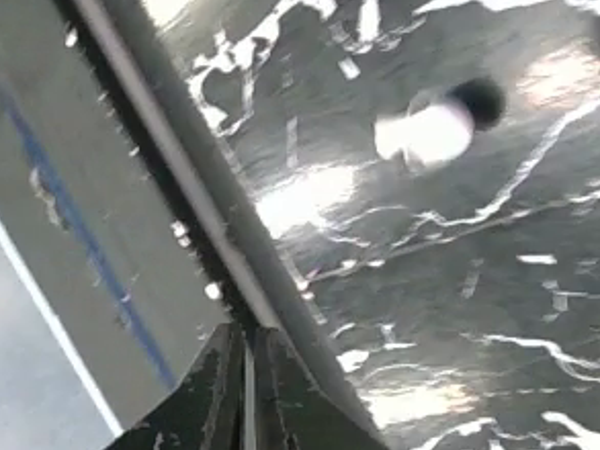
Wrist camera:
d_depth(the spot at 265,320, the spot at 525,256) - 85 millimeters.
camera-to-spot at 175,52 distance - 281 millimeters.
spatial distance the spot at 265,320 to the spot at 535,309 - 116 millimeters.
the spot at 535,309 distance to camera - 241 millimeters.
